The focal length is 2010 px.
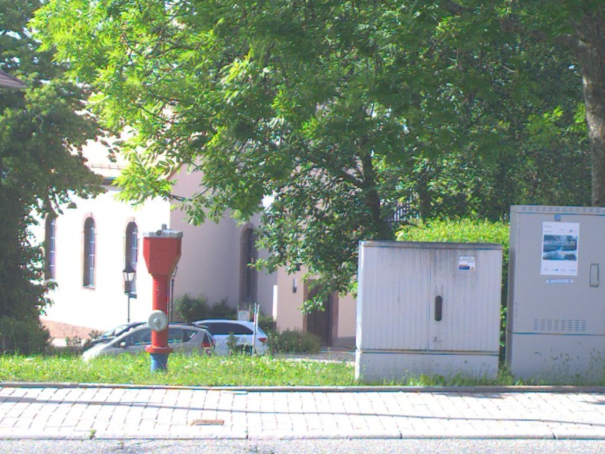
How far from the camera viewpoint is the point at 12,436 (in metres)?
13.3

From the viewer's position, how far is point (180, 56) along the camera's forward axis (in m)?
19.4

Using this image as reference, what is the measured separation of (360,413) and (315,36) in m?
3.11

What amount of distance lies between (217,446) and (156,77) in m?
4.36

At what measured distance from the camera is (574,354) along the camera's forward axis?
52.3 feet

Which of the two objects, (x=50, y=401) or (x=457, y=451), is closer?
(x=457, y=451)

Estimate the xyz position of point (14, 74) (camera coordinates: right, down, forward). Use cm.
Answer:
(-1074, -565, 7541)

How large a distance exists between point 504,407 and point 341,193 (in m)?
13.6

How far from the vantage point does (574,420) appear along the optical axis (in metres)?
14.1

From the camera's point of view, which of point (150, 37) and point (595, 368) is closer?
point (595, 368)

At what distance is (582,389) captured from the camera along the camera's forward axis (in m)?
15.8

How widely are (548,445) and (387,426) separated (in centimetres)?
119

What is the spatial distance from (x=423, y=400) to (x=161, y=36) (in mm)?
4670

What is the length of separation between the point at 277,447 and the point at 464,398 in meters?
2.74

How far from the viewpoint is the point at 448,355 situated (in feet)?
52.2

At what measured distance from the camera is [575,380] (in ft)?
52.1

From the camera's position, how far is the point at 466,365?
15920mm

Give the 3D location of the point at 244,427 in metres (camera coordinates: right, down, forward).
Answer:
(-0.39, 1.34, 13.55)

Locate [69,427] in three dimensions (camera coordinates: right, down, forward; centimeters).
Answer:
(-156, 134, 1354)

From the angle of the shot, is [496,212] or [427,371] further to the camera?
[496,212]

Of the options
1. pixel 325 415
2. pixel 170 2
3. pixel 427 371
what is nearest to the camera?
pixel 325 415

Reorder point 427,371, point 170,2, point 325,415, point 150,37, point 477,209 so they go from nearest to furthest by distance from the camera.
point 325,415 < point 427,371 < point 170,2 < point 150,37 < point 477,209

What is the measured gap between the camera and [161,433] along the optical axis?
13285mm
